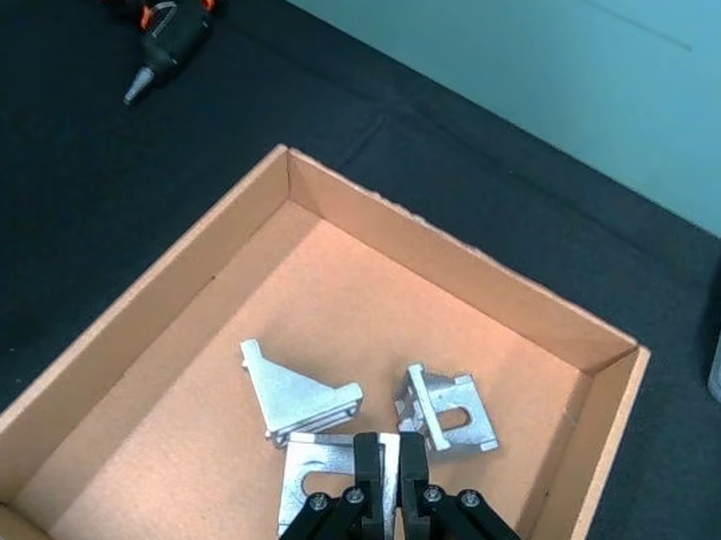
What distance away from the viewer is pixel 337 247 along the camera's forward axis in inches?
11.45

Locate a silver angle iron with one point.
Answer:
(311, 487)

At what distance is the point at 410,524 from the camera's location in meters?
0.136

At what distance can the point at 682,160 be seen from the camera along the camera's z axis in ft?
1.937

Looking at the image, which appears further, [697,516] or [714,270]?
[714,270]

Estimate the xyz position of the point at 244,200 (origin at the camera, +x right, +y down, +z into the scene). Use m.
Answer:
(-0.058, -0.035, 0.262)

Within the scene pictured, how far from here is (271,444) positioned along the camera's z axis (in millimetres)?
233

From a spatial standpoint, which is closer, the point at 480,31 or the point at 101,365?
the point at 101,365

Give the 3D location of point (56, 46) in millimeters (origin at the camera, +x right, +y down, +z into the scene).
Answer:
(-207, -153, 349)

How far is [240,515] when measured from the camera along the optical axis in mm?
218

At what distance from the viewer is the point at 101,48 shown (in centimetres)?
35.2

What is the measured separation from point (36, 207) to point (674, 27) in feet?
1.851

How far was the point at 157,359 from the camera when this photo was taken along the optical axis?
0.247 m

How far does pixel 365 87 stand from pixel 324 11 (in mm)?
474

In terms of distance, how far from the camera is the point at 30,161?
29.9 cm

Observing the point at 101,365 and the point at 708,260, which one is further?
the point at 708,260

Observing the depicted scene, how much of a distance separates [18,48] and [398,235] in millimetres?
290

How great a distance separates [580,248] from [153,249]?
24.3cm
